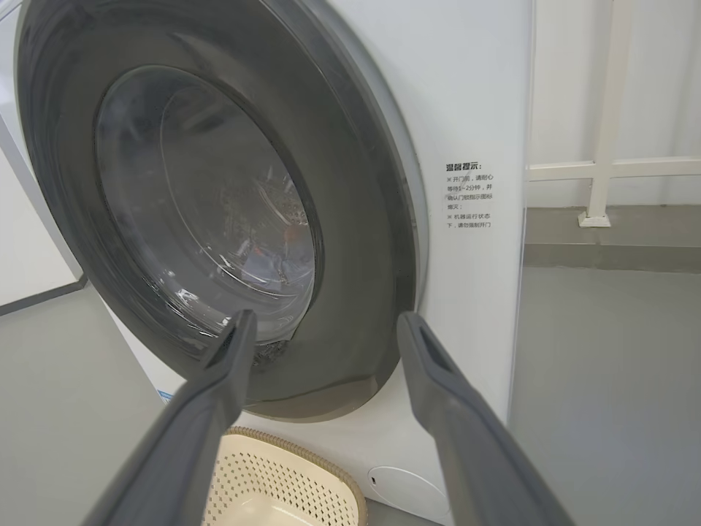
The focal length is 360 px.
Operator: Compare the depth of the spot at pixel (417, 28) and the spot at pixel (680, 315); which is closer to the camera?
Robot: spot at pixel (417, 28)
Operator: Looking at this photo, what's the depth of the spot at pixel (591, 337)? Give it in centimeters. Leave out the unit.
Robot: 73.1
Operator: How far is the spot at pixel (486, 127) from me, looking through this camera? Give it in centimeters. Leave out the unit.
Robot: 21.8
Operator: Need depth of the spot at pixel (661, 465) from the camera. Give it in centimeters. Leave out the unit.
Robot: 50.4
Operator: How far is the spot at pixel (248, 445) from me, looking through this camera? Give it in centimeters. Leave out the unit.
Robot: 50.0
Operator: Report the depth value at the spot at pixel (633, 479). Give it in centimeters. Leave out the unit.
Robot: 49.3
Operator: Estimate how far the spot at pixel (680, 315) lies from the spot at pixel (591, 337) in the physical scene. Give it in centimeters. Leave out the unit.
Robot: 19.5
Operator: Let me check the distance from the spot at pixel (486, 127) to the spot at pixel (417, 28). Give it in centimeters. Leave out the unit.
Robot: 6.9
